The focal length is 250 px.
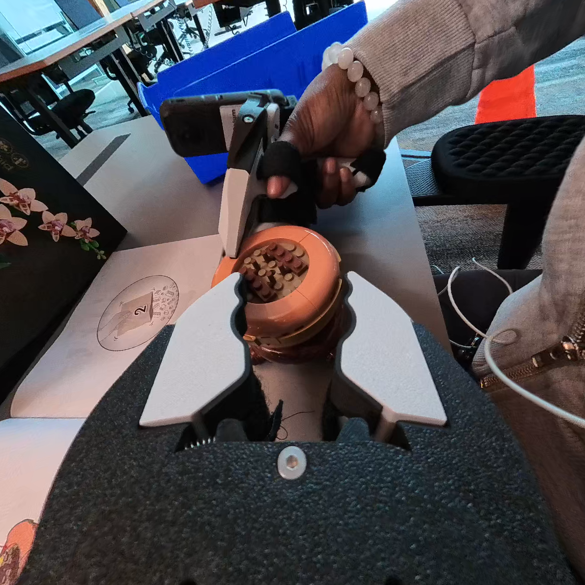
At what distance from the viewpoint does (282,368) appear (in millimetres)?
184

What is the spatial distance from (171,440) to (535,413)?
0.178 meters

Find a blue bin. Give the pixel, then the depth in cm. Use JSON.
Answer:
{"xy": [253, 63], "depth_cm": 27.7}

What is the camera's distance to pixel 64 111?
81.49 inches

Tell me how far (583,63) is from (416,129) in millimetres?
1052

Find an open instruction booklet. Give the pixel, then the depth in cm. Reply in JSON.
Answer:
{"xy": [126, 300], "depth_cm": 26.5}

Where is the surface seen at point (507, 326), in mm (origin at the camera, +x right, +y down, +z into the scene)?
(148, 23, 169)

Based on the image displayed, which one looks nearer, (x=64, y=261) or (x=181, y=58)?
(x=64, y=261)

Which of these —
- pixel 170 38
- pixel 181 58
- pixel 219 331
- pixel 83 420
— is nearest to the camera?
pixel 219 331

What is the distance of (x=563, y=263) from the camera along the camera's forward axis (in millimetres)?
125

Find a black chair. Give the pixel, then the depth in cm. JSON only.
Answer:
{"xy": [512, 152], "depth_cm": 26.6}

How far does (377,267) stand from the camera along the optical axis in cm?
21.4

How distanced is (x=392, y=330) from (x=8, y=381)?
342mm

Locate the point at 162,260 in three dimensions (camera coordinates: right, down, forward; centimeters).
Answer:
(-15.4, -3.8, 29.0)

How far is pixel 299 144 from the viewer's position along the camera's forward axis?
184 millimetres

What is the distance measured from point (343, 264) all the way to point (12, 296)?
311mm

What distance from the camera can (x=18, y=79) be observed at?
1631 millimetres

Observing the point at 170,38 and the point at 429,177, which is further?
the point at 170,38

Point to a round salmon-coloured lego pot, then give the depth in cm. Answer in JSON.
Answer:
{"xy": [316, 285], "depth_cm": 12.8}

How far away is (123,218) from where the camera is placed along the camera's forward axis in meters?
0.371

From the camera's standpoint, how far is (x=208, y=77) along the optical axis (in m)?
0.269

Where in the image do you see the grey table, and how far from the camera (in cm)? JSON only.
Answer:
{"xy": [152, 189], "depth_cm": 40.1}
